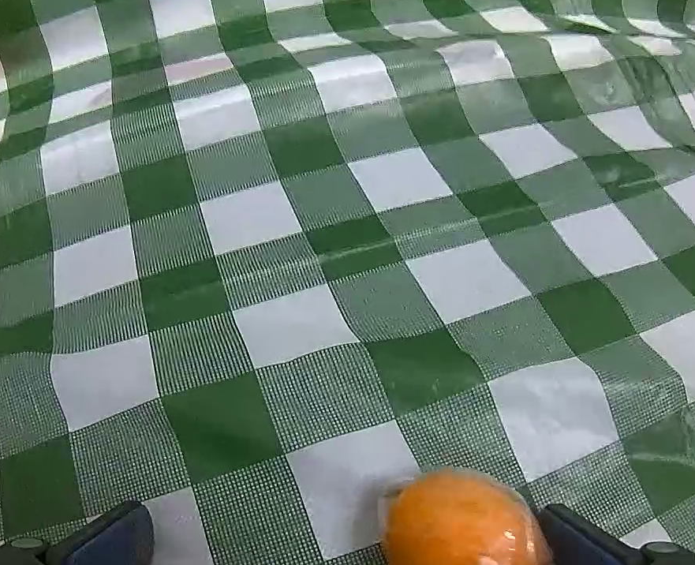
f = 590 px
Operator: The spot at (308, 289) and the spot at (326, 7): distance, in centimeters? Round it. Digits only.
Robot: 20
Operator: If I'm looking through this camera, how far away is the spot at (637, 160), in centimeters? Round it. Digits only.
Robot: 23
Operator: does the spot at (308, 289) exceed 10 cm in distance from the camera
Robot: yep
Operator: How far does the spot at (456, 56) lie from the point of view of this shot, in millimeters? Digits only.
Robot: 264
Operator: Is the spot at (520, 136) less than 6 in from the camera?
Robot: nope
